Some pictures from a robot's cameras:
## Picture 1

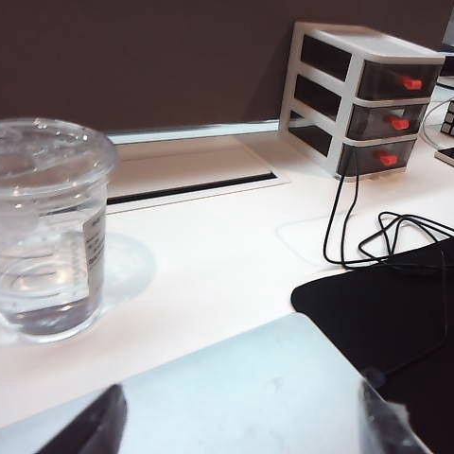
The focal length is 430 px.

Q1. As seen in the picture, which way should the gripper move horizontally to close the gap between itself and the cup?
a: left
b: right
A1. a

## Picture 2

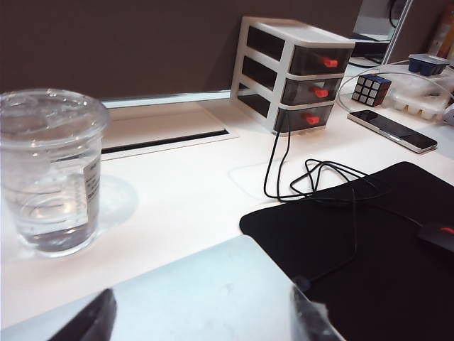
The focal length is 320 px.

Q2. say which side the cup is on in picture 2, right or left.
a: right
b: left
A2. b

